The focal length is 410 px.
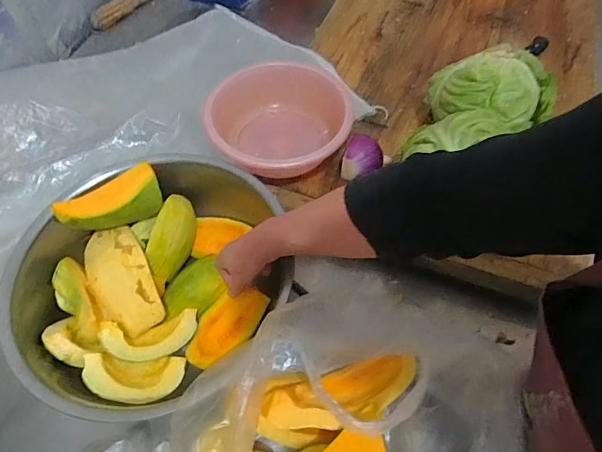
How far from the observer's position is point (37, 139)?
0.75 metres

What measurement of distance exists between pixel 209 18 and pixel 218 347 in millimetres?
835

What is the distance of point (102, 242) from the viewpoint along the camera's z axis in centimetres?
62.1

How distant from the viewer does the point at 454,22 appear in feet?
3.11

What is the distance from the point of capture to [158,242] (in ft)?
2.06

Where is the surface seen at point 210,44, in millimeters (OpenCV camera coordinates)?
(-217, -436, 992)

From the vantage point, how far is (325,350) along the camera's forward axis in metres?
0.44

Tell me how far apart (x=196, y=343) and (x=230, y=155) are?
0.925 ft

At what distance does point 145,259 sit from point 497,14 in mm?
941

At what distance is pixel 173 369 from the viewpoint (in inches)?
22.10

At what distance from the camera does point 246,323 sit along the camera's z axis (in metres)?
0.61

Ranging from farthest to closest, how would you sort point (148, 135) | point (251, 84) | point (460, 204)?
1. point (148, 135)
2. point (251, 84)
3. point (460, 204)

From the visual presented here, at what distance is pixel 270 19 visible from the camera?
114.2 cm

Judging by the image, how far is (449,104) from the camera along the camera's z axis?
2.171 ft

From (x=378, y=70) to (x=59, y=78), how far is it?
66.4cm

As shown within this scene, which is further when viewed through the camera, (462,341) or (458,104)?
(458,104)

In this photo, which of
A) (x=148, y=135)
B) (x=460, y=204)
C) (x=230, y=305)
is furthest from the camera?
(x=148, y=135)

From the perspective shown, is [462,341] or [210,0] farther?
[210,0]

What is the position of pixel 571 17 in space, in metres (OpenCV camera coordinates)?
(0.611, -0.471, 0.932)

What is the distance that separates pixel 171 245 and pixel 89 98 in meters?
0.42

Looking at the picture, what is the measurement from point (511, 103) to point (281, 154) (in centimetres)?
36.9

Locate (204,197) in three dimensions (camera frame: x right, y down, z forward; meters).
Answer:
(-0.163, -0.048, 0.694)

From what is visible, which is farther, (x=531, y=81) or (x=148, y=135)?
(x=148, y=135)
